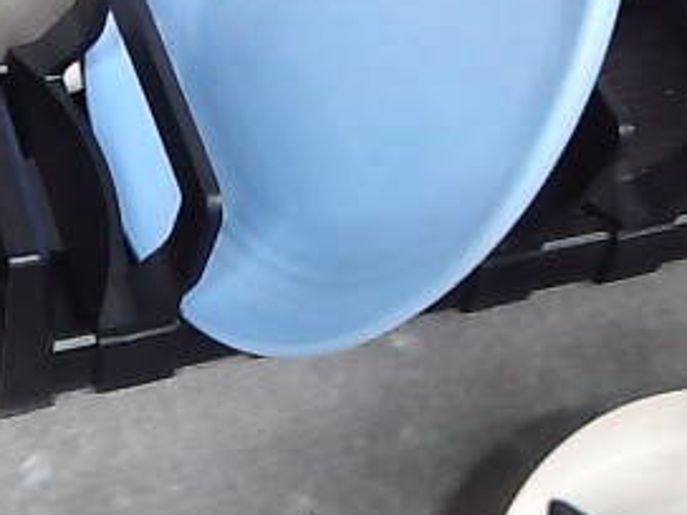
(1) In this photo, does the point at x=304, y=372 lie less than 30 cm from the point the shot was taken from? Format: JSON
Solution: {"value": false}
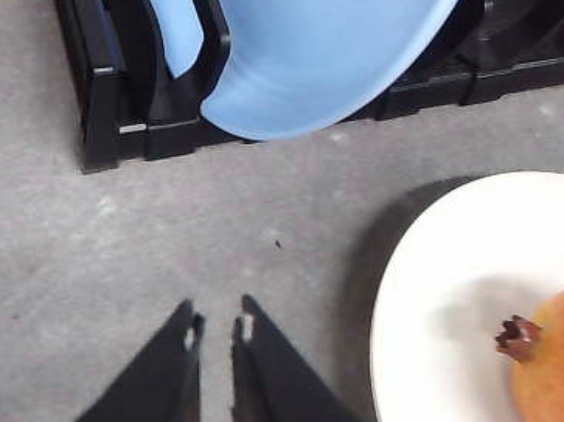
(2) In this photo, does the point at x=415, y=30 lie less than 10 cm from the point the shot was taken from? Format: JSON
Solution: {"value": false}
